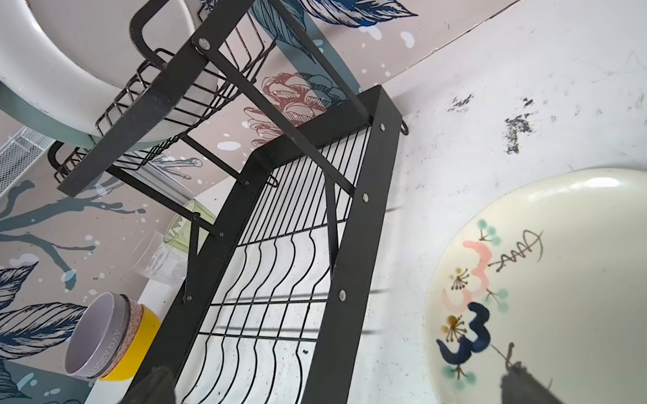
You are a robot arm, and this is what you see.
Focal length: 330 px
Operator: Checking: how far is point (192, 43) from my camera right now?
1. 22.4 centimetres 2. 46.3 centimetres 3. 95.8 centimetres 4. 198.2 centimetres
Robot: 1
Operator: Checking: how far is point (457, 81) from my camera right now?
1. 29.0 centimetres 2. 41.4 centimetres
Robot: 2
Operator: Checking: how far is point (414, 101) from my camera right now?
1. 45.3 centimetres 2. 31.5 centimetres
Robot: 1
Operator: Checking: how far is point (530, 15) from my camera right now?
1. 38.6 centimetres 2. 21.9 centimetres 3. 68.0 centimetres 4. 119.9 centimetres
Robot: 1
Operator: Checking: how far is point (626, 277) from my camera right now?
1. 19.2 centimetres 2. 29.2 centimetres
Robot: 1
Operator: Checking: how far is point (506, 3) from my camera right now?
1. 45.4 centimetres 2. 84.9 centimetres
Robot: 1
